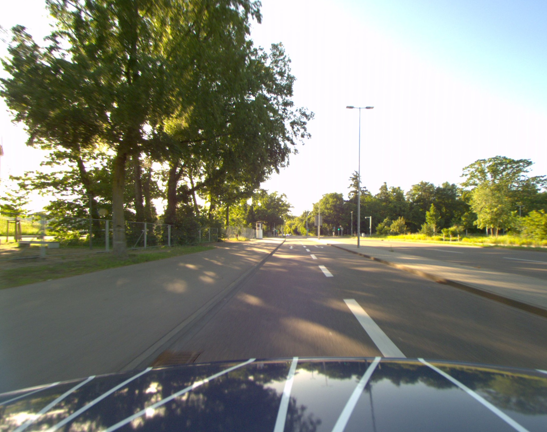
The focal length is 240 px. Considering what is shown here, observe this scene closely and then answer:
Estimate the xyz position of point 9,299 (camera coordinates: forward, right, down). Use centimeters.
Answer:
(591, -586, 191)

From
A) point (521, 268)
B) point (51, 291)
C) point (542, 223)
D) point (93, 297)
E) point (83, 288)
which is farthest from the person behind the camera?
point (542, 223)

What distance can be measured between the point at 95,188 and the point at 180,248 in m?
9.56

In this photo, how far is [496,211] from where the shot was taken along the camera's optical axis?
24.7 m

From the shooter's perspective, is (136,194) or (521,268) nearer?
(521,268)

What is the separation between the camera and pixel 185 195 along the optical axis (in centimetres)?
2397

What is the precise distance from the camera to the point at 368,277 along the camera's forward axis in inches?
315

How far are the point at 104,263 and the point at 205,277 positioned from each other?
4.84m

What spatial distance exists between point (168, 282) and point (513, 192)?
87549 mm

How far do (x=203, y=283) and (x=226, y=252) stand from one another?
35.6ft

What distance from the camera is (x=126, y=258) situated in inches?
466

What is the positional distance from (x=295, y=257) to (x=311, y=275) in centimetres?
737

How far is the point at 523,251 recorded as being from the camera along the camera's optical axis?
1328cm

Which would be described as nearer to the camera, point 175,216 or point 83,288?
point 83,288

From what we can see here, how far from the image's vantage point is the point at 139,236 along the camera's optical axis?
2097 cm

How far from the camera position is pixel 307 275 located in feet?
29.8

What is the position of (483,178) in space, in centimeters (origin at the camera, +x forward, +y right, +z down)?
(6872, 6322, -1114)

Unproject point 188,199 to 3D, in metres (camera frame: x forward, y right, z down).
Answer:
(22.45, -7.37, -1.37)

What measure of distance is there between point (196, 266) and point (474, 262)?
13009mm

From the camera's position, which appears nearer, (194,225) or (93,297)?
(93,297)

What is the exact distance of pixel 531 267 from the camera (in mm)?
8310

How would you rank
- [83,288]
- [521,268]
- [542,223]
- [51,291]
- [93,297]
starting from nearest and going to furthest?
[93,297] < [51,291] < [83,288] < [521,268] < [542,223]

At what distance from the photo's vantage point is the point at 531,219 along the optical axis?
20.2m
